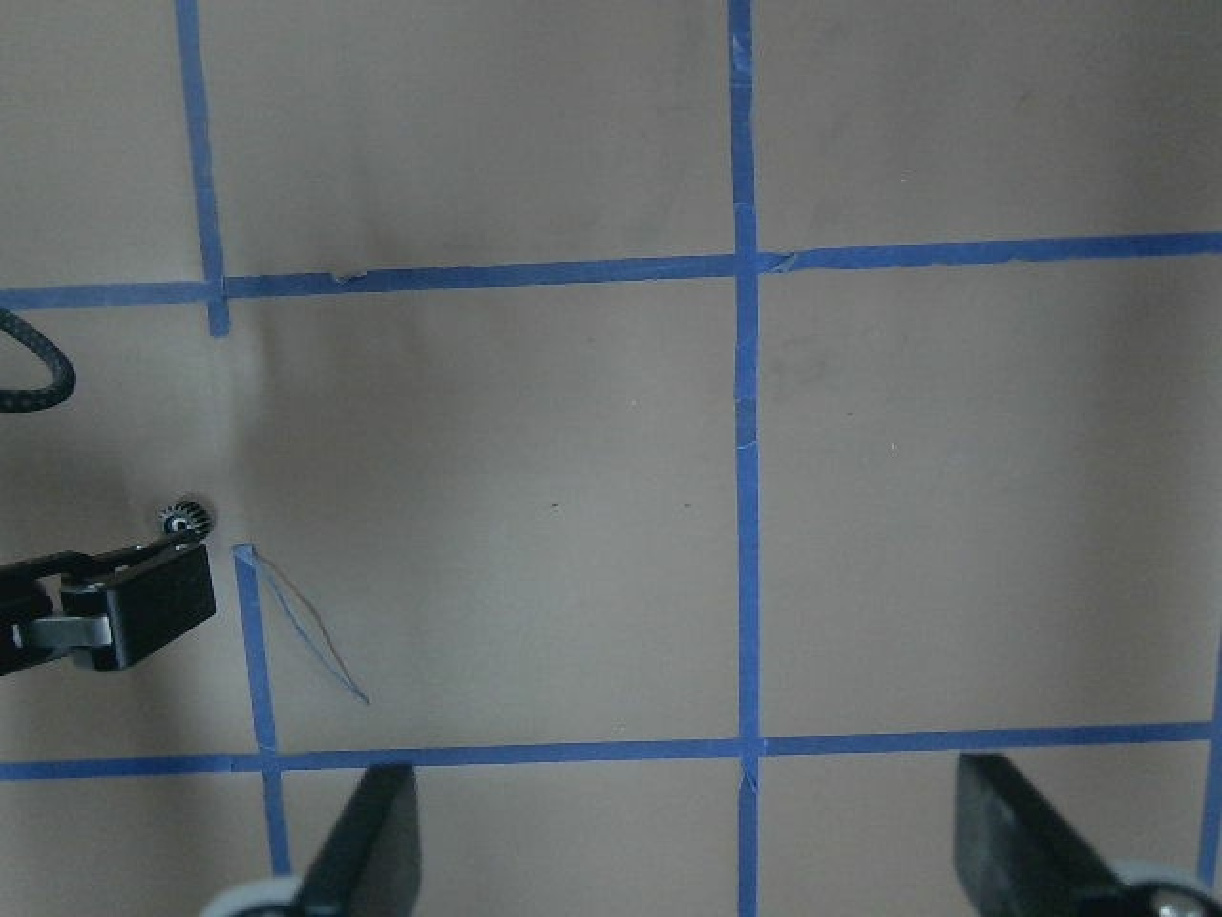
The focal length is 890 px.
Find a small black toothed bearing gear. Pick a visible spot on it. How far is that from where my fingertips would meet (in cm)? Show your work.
Where the fingertips would meet: at (680, 778), depth ≈ 16.0 cm
Small black toothed bearing gear: at (184, 514), depth ≈ 42.8 cm
Ahead = object depth - fingertip depth = 42.8 - 16.0 = 26.8 cm
Right of the fingertips ≈ -21.9 cm
Down from the fingertips ≈ -3.1 cm
Straight-line distance = sqrt(ahead^2 + right^2 + down^2) = sqrt(26.8^2 + (-21.9)^2 + (-3.1)^2) = 34.7 cm
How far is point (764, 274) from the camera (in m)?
0.409
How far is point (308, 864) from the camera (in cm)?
46.9
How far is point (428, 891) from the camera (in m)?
0.471
